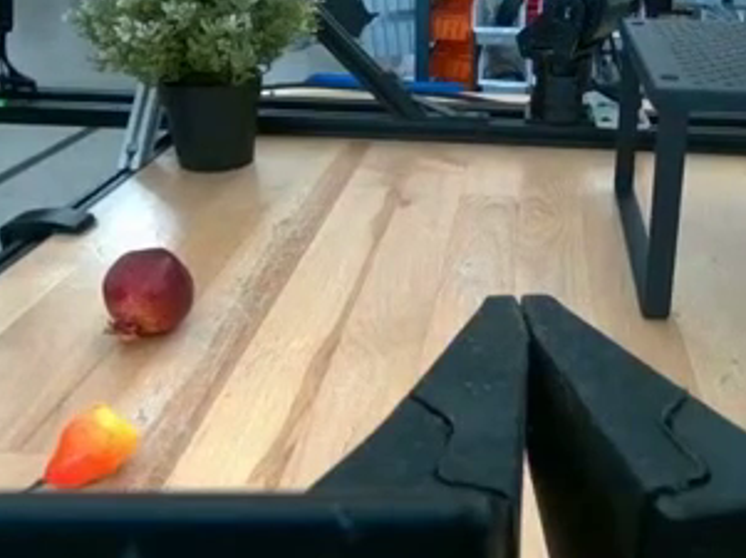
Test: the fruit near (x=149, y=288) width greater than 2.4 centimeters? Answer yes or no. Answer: yes
